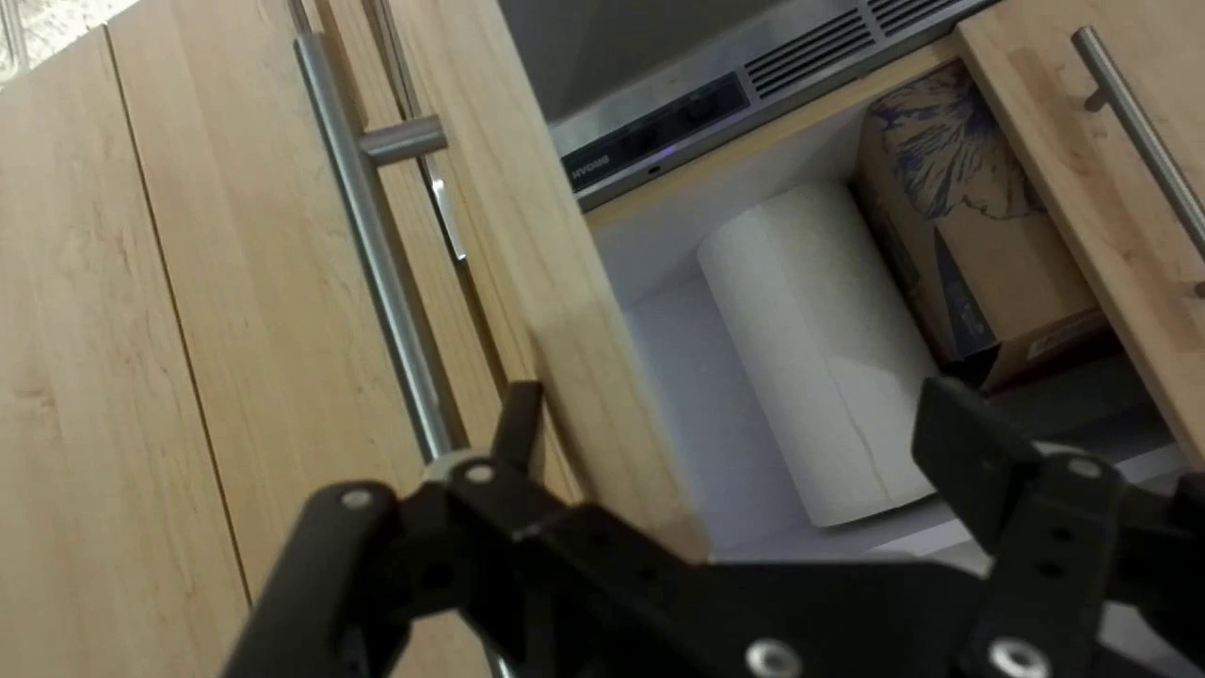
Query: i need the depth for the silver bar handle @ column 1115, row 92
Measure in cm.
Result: 40.1 centimetres
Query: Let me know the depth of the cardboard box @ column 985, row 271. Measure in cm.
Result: 45.5 centimetres
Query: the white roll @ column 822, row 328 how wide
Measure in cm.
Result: 14.9 centimetres
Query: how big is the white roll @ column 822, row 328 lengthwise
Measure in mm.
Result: 277 millimetres
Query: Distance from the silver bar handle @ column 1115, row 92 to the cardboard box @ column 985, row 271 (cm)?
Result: 12.1 centimetres
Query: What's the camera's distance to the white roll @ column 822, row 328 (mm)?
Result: 591 millimetres
